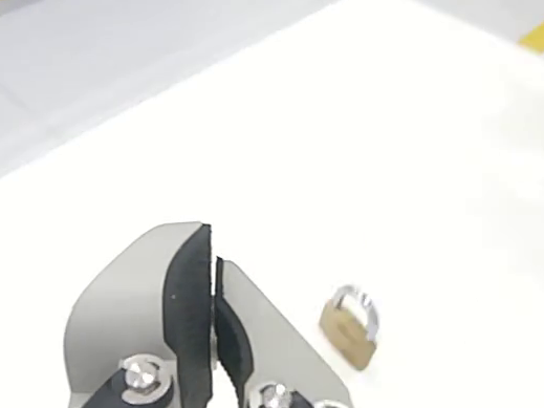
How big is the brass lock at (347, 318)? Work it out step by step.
Physical span ≈ 4.3 cm
Endpoints: (329, 300), (376, 346)
Span in pixels = √((376 - 329)² + (346 - 300)²) = 66 px
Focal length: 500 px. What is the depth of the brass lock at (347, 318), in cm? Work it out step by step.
Distance from the camera = focal length · physical span / span in pixels = 500 · 4.3 / 66 = 32.6 cm
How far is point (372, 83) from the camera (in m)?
0.537
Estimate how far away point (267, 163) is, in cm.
46.2
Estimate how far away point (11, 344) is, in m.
0.354
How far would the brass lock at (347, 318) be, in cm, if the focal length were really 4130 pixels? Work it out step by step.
Distance from the camera = focal length · physical span / span in pixels = 4130 · 4.3 / 66 = 269.1 cm
